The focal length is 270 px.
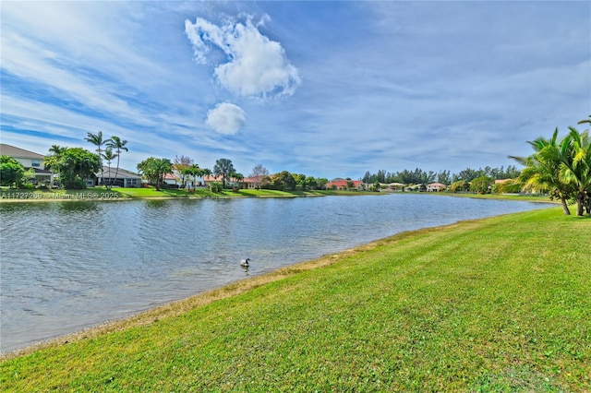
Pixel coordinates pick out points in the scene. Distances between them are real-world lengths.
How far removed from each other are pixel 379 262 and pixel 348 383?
703 cm

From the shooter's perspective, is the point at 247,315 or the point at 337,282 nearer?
the point at 247,315

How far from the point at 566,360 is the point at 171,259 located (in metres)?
13.8

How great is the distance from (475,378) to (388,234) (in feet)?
60.3

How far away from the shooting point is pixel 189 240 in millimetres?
17797

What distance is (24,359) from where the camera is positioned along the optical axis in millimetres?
4938

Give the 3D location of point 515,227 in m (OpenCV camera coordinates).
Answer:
(12.21, 1.72, 15.05)

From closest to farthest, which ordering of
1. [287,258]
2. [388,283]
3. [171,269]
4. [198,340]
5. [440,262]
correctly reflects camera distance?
[198,340]
[388,283]
[440,262]
[171,269]
[287,258]

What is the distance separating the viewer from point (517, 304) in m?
5.18

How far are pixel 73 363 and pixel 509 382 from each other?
650 centimetres

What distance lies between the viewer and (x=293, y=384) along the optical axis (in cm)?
354

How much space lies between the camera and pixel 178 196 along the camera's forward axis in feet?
190

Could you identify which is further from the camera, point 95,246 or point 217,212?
point 217,212

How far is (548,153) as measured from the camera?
1534cm

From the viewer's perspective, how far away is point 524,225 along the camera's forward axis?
15.3 metres

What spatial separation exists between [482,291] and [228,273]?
905 cm

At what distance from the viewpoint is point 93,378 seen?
4012mm

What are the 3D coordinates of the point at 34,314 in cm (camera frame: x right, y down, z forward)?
(-741, 335, 771)

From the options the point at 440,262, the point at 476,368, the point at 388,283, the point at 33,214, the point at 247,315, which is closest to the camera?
the point at 476,368

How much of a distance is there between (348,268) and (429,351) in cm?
586

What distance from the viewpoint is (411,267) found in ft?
28.8

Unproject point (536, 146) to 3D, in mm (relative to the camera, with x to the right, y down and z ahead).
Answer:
(14975, -3133, 16891)

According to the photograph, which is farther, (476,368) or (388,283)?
(388,283)
